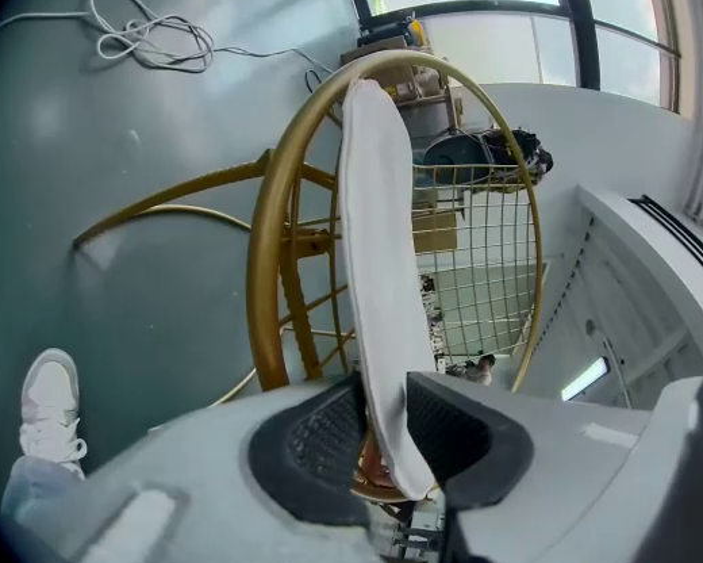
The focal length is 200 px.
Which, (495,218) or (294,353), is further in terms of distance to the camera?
(495,218)

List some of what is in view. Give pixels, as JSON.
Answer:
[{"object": "cushion", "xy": [377, 245]}]

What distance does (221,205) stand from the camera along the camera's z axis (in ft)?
1.53

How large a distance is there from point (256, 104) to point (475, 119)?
6.932ft

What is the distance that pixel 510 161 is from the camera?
970 millimetres

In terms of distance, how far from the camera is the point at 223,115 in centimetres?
43.7

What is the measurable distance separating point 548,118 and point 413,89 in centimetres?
162.3

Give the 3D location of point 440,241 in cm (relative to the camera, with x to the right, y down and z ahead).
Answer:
(117.0, -53.5, 252.1)

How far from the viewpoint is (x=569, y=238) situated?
6.013ft

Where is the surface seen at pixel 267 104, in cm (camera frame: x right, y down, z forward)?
(-31.7, -60.9, 56.7)

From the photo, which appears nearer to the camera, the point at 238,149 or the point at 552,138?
the point at 238,149

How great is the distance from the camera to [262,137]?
57.8 cm

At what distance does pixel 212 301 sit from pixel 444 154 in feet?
4.50

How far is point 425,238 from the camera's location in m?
2.54

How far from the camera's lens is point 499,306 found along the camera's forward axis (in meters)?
3.19

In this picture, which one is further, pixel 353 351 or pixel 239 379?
pixel 353 351

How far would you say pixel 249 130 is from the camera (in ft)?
1.73

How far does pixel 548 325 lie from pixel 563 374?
103.7 centimetres
